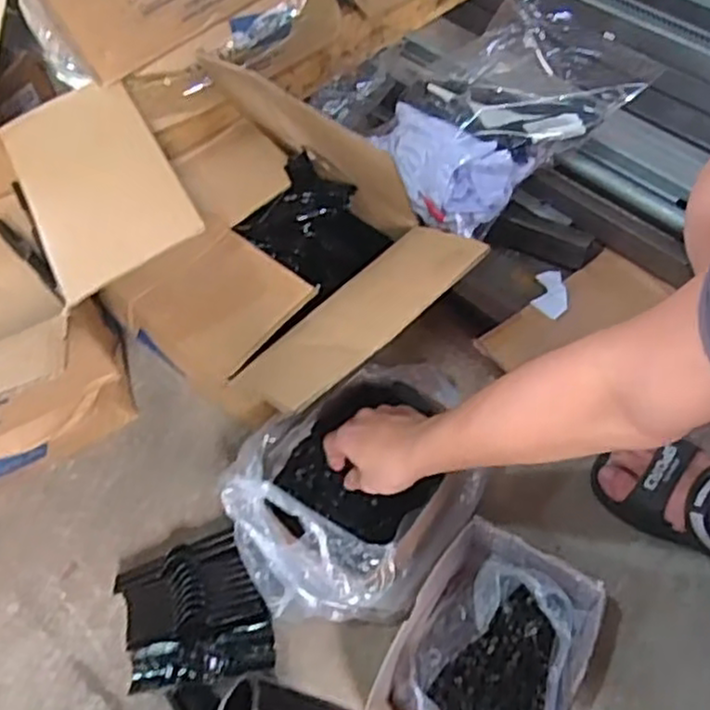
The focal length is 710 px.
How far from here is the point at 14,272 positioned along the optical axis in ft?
2.683

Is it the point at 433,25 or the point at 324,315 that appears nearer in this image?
the point at 324,315

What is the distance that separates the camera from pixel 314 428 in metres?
0.802

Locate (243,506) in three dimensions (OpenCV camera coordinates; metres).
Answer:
(-0.099, 0.138, 0.712)

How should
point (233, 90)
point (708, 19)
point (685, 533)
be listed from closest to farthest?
point (685, 533), point (233, 90), point (708, 19)

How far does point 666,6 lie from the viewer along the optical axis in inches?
40.90

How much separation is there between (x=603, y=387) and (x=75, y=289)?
1.619ft

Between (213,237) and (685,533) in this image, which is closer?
(685,533)

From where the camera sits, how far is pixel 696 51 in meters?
0.975

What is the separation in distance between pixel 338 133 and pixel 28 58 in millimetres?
629

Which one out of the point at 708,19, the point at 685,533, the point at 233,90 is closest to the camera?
the point at 685,533

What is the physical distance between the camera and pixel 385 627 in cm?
74.0

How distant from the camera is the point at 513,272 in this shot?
92.6cm

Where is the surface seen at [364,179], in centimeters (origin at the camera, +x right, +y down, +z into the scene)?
(1.3, -20.4, 80.1)

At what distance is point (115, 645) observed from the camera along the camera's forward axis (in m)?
0.785

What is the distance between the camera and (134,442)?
2.880 feet

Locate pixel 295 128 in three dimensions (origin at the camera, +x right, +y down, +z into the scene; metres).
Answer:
(-0.067, -0.267, 0.819)

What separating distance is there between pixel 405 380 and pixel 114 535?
352 mm

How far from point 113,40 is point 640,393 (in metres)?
0.643

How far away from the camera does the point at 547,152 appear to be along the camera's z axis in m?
0.891

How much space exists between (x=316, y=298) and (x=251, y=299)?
0.256 feet

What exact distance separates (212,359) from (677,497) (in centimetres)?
49.5

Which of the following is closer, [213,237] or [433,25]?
[213,237]
